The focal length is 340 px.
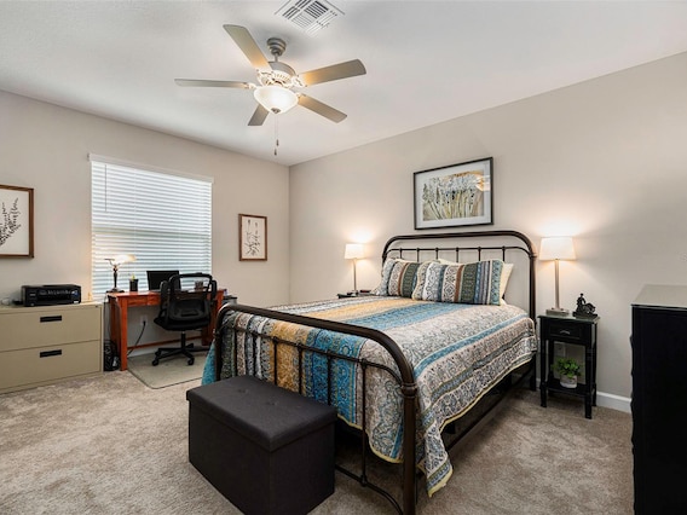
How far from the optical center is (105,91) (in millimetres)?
3173

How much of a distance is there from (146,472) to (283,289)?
12.7ft

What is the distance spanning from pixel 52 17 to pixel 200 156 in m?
2.42

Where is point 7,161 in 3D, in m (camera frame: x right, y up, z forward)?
(-3.22, 0.92, 3.22)

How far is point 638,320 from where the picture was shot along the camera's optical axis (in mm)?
1145

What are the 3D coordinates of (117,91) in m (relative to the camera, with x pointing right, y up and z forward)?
(-2.12, 1.56, 3.17)

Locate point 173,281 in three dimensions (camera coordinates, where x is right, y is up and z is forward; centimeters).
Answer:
(-185, -26, 369)

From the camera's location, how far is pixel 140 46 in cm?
250

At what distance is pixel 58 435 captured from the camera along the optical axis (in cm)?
225

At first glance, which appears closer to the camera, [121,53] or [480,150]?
[121,53]

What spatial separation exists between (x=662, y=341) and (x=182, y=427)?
266 cm

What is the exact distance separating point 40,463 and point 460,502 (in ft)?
7.62

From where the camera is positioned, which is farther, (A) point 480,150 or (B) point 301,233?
(B) point 301,233

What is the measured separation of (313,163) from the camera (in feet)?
17.6

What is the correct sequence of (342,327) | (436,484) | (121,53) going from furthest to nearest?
(121,53) → (342,327) → (436,484)

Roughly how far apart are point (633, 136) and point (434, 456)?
2979 millimetres

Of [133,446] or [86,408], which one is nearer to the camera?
[133,446]

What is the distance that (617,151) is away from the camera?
286 cm

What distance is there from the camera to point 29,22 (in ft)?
7.35

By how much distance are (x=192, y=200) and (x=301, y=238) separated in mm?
1730

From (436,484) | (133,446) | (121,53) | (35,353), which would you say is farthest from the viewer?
(35,353)

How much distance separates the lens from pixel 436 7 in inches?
83.5

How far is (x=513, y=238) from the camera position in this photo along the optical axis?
3433 mm
